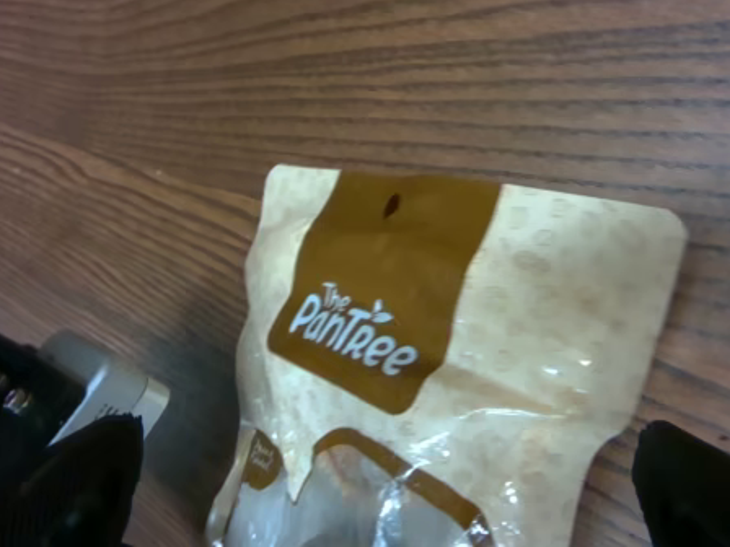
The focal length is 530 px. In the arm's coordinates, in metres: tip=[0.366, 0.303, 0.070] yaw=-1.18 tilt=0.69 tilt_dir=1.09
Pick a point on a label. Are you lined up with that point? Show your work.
Label: at (364, 324)
Where the gripper would land if it went straight down: (493, 390)
Error right in the picture ≈ -0.042 m
Error up in the picture ≈ 0.017 m
Picture right, in the arm's axes = (cos(yaw), sin(yaw)) = (cos(-1.18), sin(-1.18)) = (0.381, -0.925)
Picture up, in the arm's axes = (-sin(yaw), cos(yaw)) = (0.925, 0.381)
Move = error right × picture right + error up × picture up = -0.042 × (0.381, -0.925) + 0.017 × (0.925, 0.381) = (0.000, 0.045) m
Target = tip + move = (0.366, 0.303) + (0.000, 0.045) = (0.366, 0.348) m
Length of the move = √(0.000² + 0.045²) = 0.045 m
Lined up (within 0.02 m)? 0.045 ≥ 0.02, so no
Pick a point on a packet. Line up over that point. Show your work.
Packet: at (461, 297)
Where the gripper would land if it went straight down: (493, 390)
Error right in the picture ≈ -0.010 m
Error up in the picture ≈ 0.026 m
Picture right, in the arm's axes = (cos(yaw), sin(yaw)) = (cos(-1.18), sin(-1.18)) = (0.381, -0.925)
Picture up, in the arm's axes = (-sin(yaw), cos(yaw)) = (0.925, 0.381)
Move = error right × picture right + error up × picture up = -0.010 × (0.381, -0.925) + 0.026 × (0.925, 0.381) = (0.020, 0.019) m
Target = tip + move = (0.366, 0.303) + (0.020, 0.019) = (0.386, 0.322) m
Length of the move = √(0.020² + 0.019²) = 0.028 m
Lined up before moving (within 0.02 m)? 0.028 ≥ 0.02, so no
